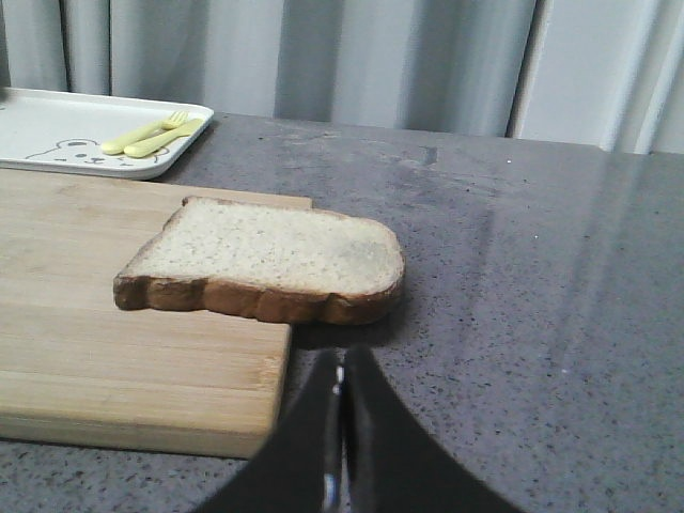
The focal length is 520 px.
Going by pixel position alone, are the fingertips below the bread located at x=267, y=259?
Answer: Yes.
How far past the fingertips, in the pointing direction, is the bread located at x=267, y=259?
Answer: Moving straight along its axis, the tool tip reaches the level of the bread located at x=267, y=259 after 15.7 cm.
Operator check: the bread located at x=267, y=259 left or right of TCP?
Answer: For alignment with the bread located at x=267, y=259, the direction of travel is left.
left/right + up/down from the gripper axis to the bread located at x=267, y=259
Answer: The sideways and vertical offset from the gripper's axis to the bread located at x=267, y=259 is 4.1 cm to the left and 3.3 cm down.
